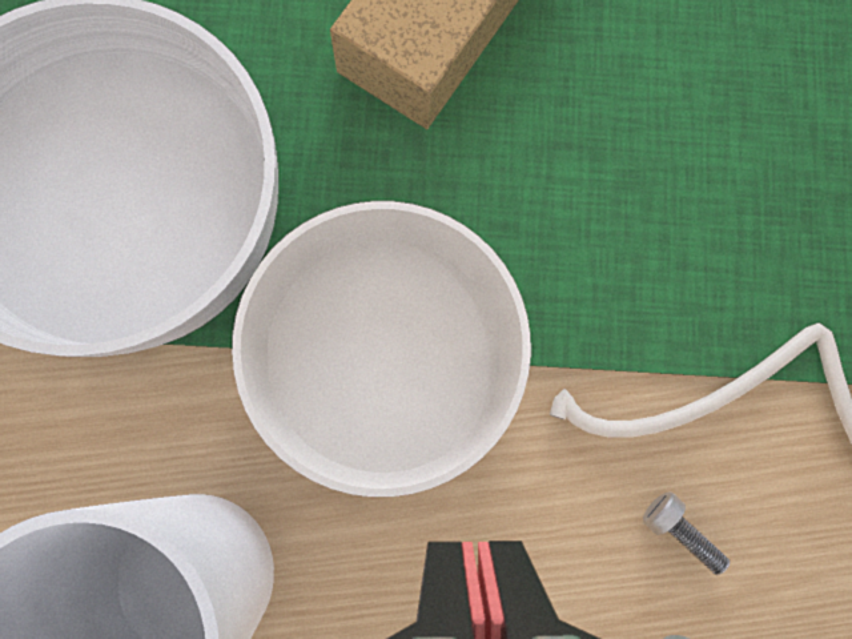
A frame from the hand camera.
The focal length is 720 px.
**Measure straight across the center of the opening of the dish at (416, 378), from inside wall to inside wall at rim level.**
~9.3 cm.

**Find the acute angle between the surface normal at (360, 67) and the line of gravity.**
~90°.

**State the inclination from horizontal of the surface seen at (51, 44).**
~81°.

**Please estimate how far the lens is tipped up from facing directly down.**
~9°.

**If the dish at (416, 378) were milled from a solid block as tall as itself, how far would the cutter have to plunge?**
~2.8 cm.

